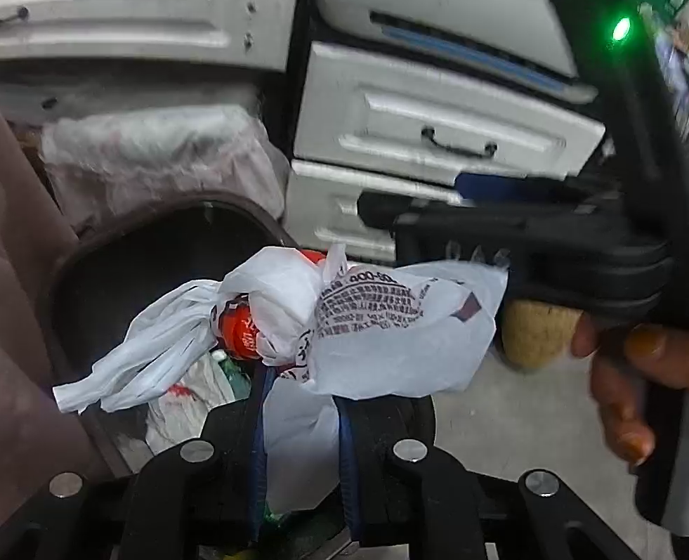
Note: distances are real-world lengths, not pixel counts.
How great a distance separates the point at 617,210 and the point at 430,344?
76 millimetres

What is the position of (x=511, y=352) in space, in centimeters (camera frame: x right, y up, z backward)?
(38.8, -16.8, -93.6)

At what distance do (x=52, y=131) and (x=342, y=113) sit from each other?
0.436m

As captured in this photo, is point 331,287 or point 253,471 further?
point 331,287

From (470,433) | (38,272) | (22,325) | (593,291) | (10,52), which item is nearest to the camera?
(593,291)

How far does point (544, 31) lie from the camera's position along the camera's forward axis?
376 millimetres

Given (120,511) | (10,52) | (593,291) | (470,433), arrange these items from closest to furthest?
(120,511), (593,291), (10,52), (470,433)

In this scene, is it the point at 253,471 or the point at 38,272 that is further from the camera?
the point at 38,272

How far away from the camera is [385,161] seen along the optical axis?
0.581 m

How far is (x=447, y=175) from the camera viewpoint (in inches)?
23.63

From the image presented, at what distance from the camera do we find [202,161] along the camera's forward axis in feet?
1.750

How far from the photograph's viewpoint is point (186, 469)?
71 mm

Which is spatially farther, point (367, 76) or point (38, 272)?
point (367, 76)

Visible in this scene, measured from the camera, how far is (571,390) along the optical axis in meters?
0.967

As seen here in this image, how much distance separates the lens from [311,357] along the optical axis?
10.3cm

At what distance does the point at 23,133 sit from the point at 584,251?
2.534ft

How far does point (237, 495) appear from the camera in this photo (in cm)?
7.0

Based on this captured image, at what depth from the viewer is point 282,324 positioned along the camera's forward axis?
0.357 feet

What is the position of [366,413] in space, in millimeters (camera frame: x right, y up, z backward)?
(5, -31, -98)

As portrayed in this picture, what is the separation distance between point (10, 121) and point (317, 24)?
0.548 m

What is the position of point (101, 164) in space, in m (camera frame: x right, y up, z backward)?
(-0.340, 0.162, -0.522)

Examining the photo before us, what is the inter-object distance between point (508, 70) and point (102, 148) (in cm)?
54.1

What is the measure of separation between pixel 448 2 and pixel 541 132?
0.814 ft
